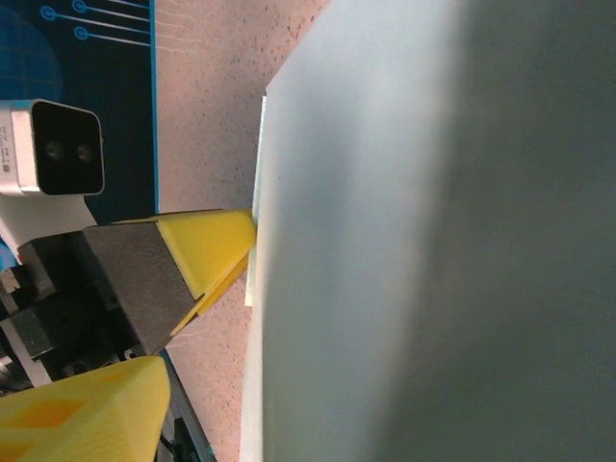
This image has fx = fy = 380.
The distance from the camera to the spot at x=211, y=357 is 38.1 centimetres.
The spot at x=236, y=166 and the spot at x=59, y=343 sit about 17.8 centimetres from each other.
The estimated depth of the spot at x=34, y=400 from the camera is 7.0 centimetres.
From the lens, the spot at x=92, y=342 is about 16.3 centimetres away.
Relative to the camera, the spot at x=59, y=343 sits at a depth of 14.6 centimetres.
